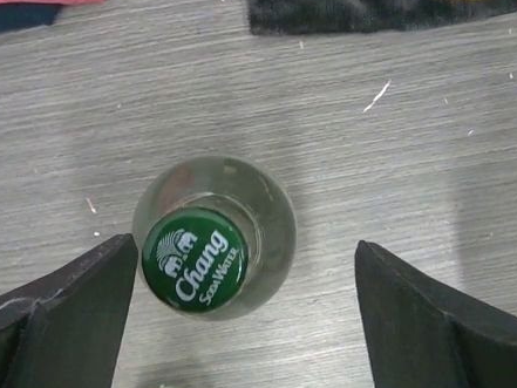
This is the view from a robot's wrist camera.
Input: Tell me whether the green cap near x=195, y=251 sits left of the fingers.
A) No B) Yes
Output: B) Yes
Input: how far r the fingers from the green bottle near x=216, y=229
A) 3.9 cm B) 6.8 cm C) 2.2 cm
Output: A) 3.9 cm
